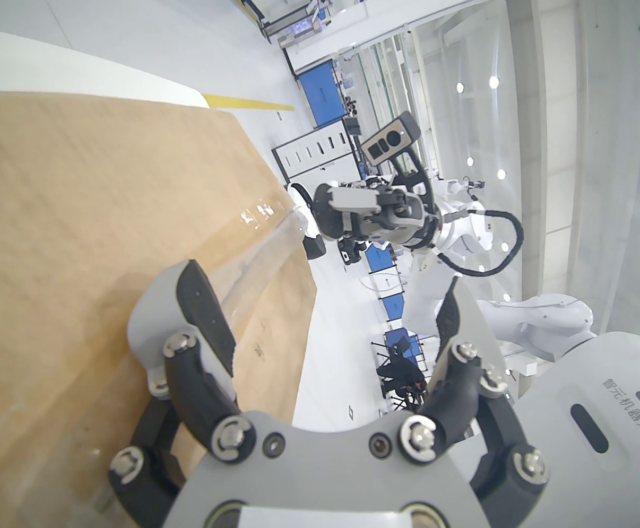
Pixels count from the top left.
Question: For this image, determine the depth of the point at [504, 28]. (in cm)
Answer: 371.8 cm

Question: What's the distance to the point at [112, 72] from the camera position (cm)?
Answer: 33.3 cm

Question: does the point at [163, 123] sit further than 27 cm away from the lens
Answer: nope

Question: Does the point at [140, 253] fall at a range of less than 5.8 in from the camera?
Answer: yep

